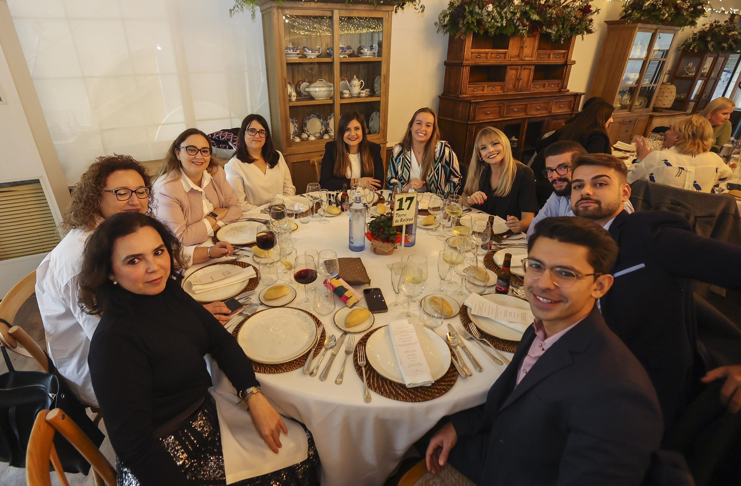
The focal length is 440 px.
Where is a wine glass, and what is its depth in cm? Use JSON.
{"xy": [410, 289], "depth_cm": 135.5}
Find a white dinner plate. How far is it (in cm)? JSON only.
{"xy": [389, 358], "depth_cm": 118.1}
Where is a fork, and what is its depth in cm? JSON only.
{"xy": [363, 368], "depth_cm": 114.1}
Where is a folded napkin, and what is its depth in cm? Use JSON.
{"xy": [499, 312], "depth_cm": 133.4}
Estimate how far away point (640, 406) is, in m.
0.826
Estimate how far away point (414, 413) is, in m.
1.084
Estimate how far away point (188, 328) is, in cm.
119.6
